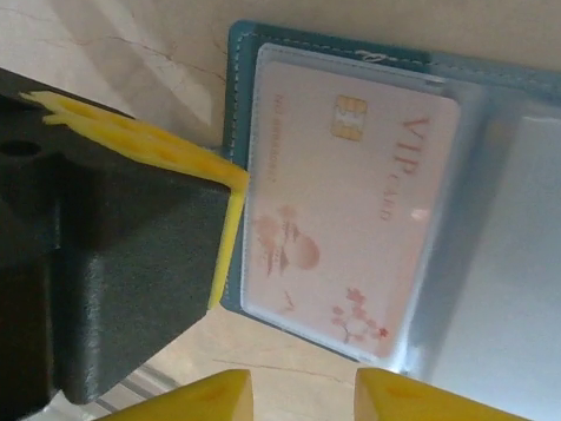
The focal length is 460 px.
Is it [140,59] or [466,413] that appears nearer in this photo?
[466,413]

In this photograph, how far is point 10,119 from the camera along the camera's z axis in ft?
0.285

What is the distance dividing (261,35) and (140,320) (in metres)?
0.084

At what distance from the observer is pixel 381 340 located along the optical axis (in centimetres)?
14.6

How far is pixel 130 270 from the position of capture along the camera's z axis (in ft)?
0.299

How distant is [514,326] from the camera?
123 mm

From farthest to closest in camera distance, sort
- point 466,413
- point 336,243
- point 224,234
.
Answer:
point 336,243, point 224,234, point 466,413

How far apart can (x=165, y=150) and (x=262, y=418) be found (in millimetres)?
143

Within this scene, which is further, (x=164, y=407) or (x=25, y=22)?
(x=25, y=22)

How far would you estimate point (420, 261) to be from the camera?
0.425ft

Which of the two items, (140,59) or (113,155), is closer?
(113,155)

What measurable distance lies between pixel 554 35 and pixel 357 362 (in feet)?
0.390

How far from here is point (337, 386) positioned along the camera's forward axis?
175mm

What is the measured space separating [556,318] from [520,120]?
0.171 feet

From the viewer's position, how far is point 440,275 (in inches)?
5.10

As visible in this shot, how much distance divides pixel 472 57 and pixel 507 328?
7.3 cm

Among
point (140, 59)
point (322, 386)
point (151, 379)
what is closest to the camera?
point (140, 59)

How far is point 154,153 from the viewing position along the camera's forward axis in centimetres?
10.5

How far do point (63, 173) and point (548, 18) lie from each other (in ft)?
0.350

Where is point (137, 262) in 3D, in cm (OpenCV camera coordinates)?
(-2.8, 1.0, 9.1)

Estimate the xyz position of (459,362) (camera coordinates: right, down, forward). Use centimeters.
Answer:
(5.4, 4.6, 13.7)

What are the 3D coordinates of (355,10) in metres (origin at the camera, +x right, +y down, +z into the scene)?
(0.020, -0.052, 0.120)

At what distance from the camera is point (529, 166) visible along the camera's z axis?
0.356 feet
